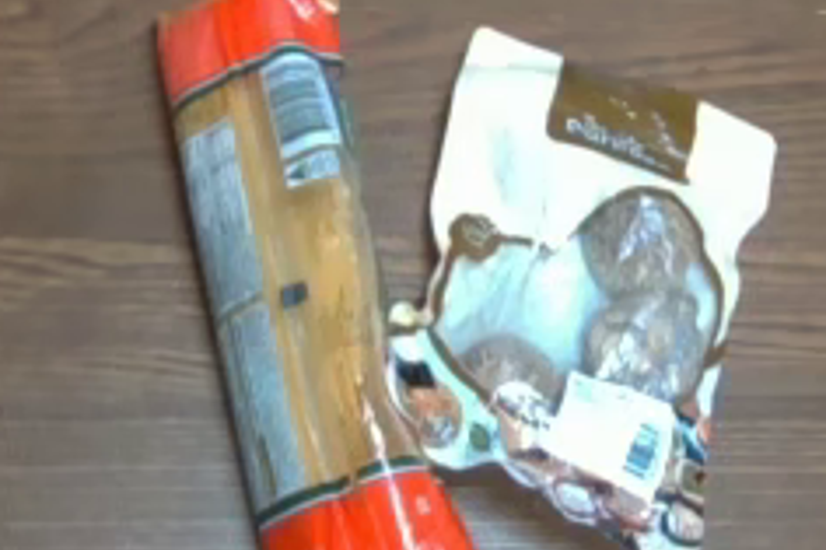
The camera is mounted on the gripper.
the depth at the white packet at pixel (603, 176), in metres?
It's roughly 0.503 metres from the lens.
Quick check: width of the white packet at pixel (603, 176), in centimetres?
I'd put it at 12.6 centimetres.
